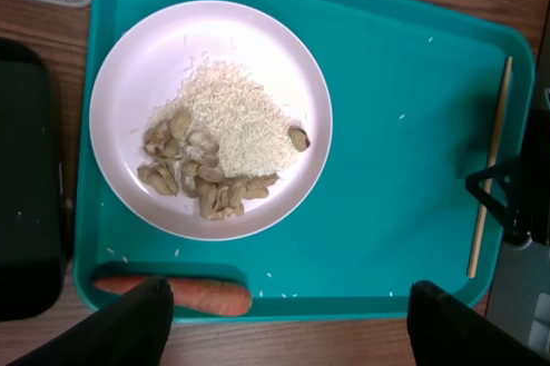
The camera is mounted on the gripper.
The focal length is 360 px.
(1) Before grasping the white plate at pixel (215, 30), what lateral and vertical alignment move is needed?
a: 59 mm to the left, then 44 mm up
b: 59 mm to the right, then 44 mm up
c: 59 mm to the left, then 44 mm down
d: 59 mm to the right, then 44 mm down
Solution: a
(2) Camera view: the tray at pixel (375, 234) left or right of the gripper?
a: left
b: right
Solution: b
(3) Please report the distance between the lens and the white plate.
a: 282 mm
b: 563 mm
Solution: a
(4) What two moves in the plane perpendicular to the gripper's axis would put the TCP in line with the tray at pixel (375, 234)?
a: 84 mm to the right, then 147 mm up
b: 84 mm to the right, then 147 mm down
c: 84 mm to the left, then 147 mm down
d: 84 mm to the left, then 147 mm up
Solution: b
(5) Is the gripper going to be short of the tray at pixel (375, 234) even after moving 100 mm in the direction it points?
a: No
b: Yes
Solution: b
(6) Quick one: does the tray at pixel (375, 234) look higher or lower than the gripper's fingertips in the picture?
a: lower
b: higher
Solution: b
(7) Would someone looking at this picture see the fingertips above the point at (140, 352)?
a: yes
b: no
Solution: a
